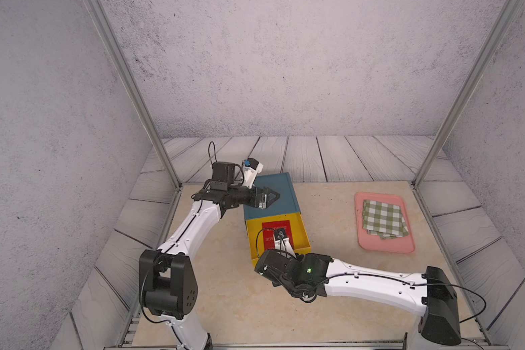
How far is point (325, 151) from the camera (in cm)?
114.5
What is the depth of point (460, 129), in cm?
97.0
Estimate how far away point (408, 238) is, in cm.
102.3
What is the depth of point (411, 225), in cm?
107.0
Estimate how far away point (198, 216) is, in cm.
57.6
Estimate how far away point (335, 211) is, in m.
1.134
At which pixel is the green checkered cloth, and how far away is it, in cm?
(384, 220), 107.5 cm
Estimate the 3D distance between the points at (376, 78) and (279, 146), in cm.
45.4
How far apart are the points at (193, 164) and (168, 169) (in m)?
0.114
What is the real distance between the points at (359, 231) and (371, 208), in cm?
14.2
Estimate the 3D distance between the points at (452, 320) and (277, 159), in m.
0.897
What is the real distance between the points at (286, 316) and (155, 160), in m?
0.845
